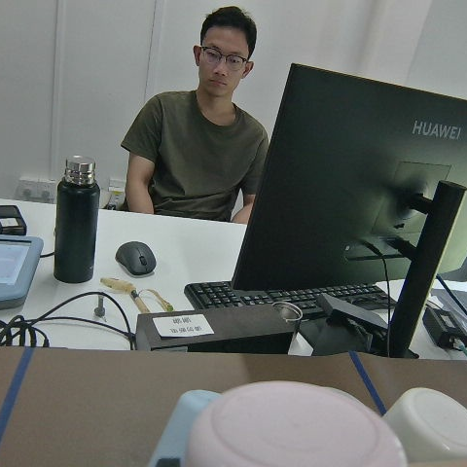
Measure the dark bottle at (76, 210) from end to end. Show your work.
Real size ≈ 23.1 cm
Edges: (73, 282), (80, 156)
Apparent size = sqrt((80 - 73)^2 + (282 - 156)^2) = 126 px
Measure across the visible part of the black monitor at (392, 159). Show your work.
Real size ≈ 31.2 cm
Edges: (366, 282), (408, 89)
Apparent size = sqrt((408 - 366)^2 + (282 - 89)^2) = 198 px
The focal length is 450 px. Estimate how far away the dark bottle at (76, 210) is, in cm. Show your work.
Depth = focal length * real size / apparent size = 450 * 23.1 / 126 = 82.5 cm
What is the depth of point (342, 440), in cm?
12.7
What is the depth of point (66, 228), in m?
0.784
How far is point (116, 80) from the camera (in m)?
2.179
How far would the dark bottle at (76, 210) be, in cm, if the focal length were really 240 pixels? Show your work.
Depth = focal length * real size / apparent size = 240 * 23.1 / 126 = 44.0 cm
